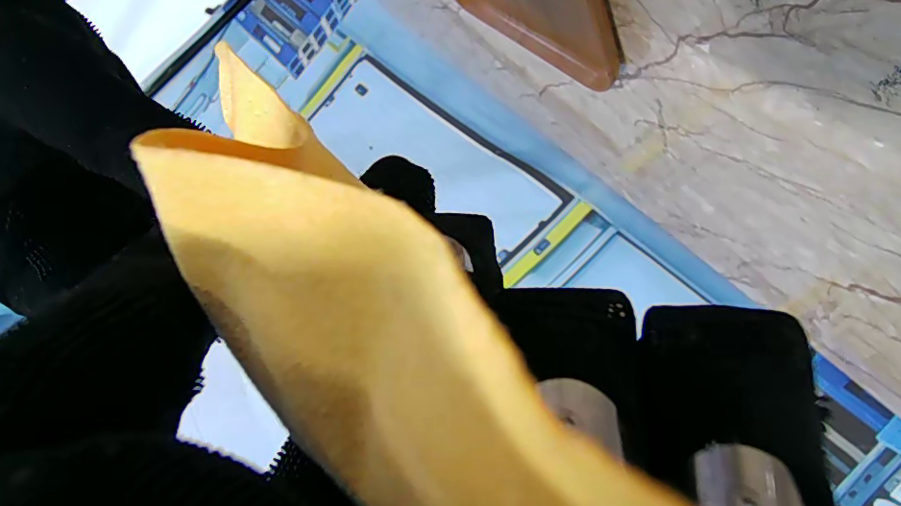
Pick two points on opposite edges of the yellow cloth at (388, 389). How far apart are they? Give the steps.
Actual span ≈ 3.1 cm
Endpoints: (317, 459), (480, 300)
Span in the image = sqrt((480 - 317)^2 + (459 - 300)^2) = 228 px
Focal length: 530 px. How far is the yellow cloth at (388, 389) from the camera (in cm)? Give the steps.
Depth = focal length * actual span / span in the image = 530 * 3.1 / 228 = 7.2 cm
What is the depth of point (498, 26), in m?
0.431
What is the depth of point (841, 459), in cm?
39.0
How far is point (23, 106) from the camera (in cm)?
13.6
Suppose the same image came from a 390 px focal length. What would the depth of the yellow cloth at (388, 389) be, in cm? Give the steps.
Depth = focal length * actual span / span in the image = 390 * 3.1 / 228 = 5.3 cm
